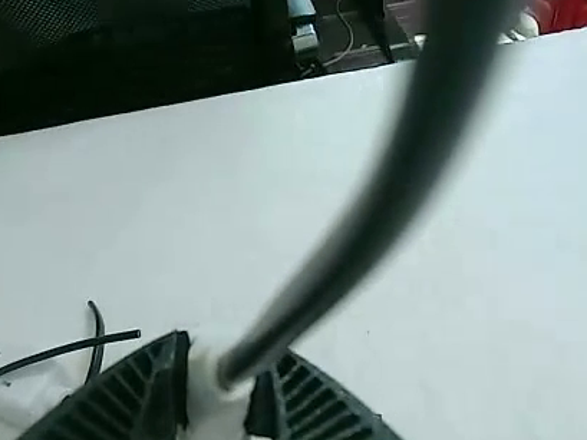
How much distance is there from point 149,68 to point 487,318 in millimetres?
487

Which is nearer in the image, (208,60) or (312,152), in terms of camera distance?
(312,152)

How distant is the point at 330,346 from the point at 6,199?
9.73 inches

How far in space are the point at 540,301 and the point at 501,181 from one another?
8.8cm

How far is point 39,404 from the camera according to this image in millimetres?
268

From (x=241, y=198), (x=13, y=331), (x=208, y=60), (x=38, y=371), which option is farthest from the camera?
(x=208, y=60)

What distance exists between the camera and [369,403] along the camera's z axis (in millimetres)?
276

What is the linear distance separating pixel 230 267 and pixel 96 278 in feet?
0.246

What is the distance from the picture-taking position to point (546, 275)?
317 mm

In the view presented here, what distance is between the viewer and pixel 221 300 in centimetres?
32.6

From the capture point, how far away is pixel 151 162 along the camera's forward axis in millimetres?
426

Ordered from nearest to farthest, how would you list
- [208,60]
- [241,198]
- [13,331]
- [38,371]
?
[38,371], [13,331], [241,198], [208,60]

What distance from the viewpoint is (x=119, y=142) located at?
1.475 feet

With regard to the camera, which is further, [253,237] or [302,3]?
[302,3]

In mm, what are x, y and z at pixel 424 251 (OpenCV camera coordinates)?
(67, 16, 337)

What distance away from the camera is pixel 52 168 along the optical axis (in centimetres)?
43.5

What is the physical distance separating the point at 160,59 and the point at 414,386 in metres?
0.496

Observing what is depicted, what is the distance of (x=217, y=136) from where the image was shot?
0.439 metres

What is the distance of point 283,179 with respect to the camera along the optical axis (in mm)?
395

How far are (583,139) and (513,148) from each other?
39mm

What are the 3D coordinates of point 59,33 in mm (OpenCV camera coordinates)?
(-227, -181, 627)

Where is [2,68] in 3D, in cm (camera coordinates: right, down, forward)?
(-29.4, -15.4, 64.5)

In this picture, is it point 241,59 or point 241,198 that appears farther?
point 241,59
